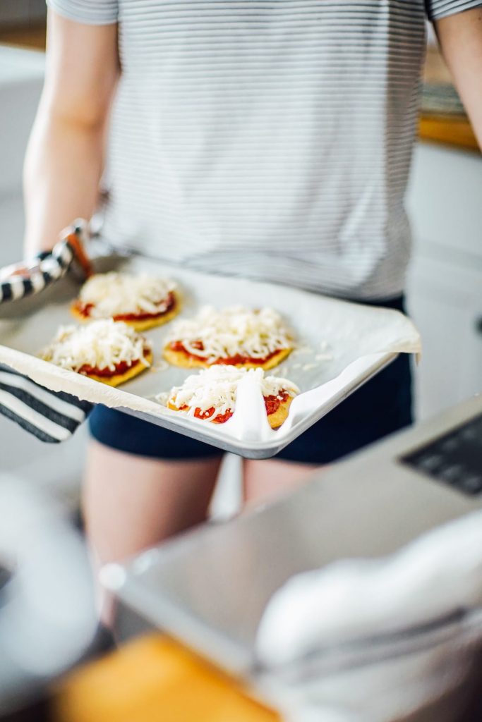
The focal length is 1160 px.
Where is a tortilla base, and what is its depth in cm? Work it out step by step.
Pixel: (197, 363)
Opposite edges: (164, 357), (282, 360)
Size in pixels = sqrt((282 - 164)**2 + (360 - 357)**2) = 118 px
Physical size ~ 11.4 cm
Depth = focal length * physical size / size in pixels = 1160 * 11.4 / 118 = 112.1 cm
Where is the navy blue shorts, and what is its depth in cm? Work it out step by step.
Pixel: (308, 447)
Opposite edges: (100, 443), (411, 403)
Size in pixels = sqrt((411 - 100)**2 + (443 - 403)**2) = 314 px
Physical size ~ 31.5 cm
Depth = focal length * physical size / size in pixels = 1160 * 31.5 / 314 = 116.4 cm
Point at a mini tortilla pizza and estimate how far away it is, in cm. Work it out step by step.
Pixel: (223, 394)
Opposite edges: (157, 397), (298, 393)
Size in pixels = sqrt((298 - 157)**2 + (397 - 393)**2) = 141 px
Physical size ~ 12.1 cm
Depth = focal length * physical size / size in pixels = 1160 * 12.1 / 141 = 99.5 cm
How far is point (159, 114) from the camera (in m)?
1.139
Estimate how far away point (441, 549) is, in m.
0.703
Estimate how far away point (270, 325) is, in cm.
112.5
